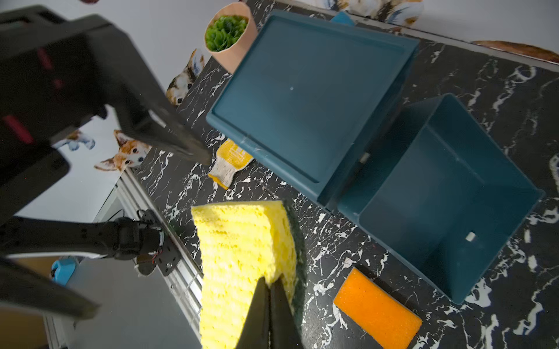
Guess how far the drawer at 447,196 is from the lens. Reply in plain English.
=> 12.9in, roughly.
What's the depth to the yellow sponge at 244,257? Reply in plain English.
=> Depth: 3.8in.
Who's farther from the camera here, the point at 118,215 or the point at 378,121? Reply in plain English.
=> It's the point at 118,215.
Pick the nearer of the point at 41,26 and the point at 366,291. Reply in plain English.
=> The point at 41,26, by the look of it.
the camera and the point at 492,112 more than 8in apart? (Y/N)
=> Y.
What is the depth value of the point at 158,200? Reply in plain English.
=> Roughly 24.5in.
camera to the point at 144,247 distance pls
Reply in plain English.
=> Roughly 19.6in from the viewpoint.
What is the direct line distance between the yellow sponge at 244,257 and the point at 158,200? Reply in plain English.
=> Approximately 24.8in.
